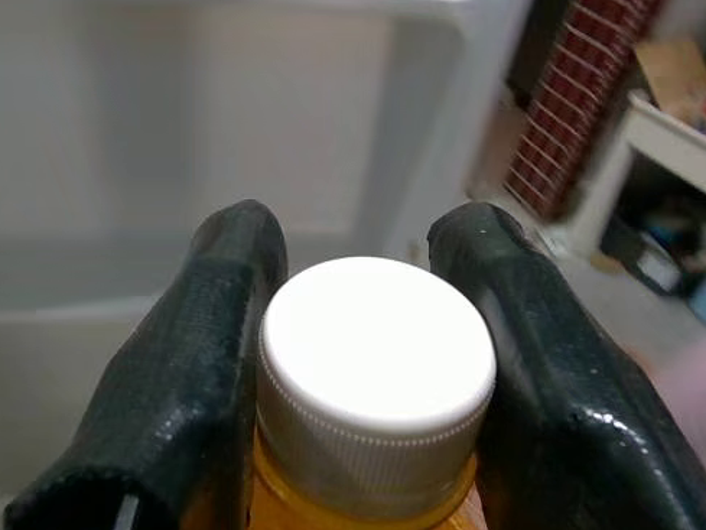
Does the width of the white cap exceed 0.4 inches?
Yes.
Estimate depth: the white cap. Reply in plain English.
Judging by eye, the white cap is 2.6 inches from the camera.
